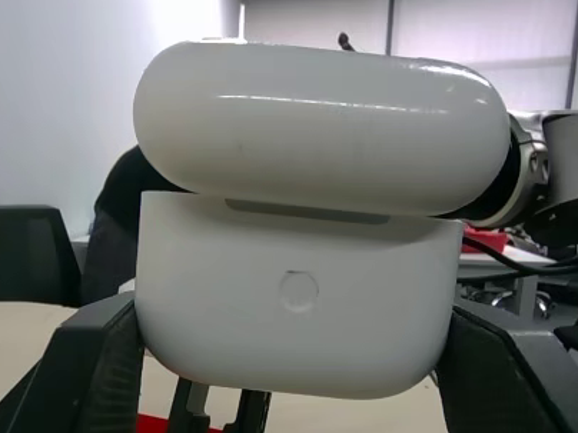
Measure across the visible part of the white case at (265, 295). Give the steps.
Actual size ~ 5.0 cm
Edge pixels: (135, 282), (451, 315)
Size in the image = sqrt((451 - 135)**2 + (315 - 282)**2) = 318 px
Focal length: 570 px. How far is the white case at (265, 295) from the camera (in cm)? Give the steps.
Distance from the camera = focal length * actual size / size in the image = 570 * 5.0 / 318 = 9.0 cm
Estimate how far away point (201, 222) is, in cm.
8.6
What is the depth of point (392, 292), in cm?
8.5
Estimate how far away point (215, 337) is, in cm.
8.8
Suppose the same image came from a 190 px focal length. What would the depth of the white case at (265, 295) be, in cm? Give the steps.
Distance from the camera = focal length * actual size / size in the image = 190 * 5.0 / 318 = 3.0 cm
